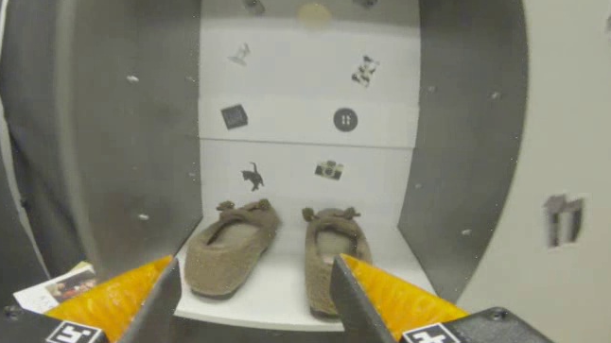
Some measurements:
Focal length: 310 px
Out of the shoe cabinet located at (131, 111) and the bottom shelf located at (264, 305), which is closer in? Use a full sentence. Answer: Depth-wise, of the shoe cabinet located at (131, 111) and the bottom shelf located at (264, 305), the nearer is the shoe cabinet.
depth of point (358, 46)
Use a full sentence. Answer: Along the camera's viewing axis, point (358, 46) is 17.8 in out.
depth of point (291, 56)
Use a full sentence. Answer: Along the camera's viewing axis, point (291, 56) is 17.9 in out.
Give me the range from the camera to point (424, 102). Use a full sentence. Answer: The range from the camera to point (424, 102) is 17.8 in.
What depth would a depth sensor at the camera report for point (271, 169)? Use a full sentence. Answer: Relative to the camera, point (271, 169) sits at a depth of 19.9 in.
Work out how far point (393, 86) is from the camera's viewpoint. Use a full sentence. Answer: Along the camera's viewing axis, point (393, 86) is 18.5 in out.
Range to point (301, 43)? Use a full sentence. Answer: The estimated depth of point (301, 43) from the camera is 17.7 in.
